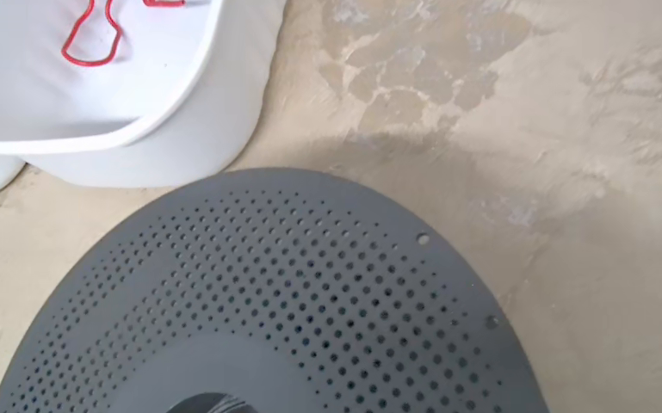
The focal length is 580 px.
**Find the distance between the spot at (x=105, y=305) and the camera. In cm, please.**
About 20.5 cm.

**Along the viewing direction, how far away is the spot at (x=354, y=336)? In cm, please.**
16.4 cm from the camera.

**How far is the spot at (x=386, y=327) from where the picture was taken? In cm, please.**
I'd estimate 16.2 cm.

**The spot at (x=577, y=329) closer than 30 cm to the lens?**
yes

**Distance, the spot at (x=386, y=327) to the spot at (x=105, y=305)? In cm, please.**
Estimated: 10.7 cm.

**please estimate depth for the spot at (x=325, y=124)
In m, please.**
Roughly 0.285 m from the viewpoint.

